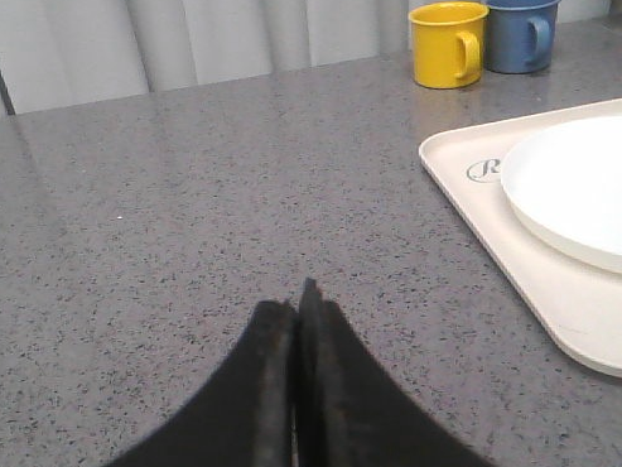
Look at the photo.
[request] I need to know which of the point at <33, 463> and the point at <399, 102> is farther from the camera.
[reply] the point at <399, 102>
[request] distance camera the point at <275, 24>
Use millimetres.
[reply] 709 millimetres
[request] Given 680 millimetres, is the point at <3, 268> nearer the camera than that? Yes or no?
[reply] yes
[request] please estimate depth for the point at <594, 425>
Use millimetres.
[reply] 276 millimetres
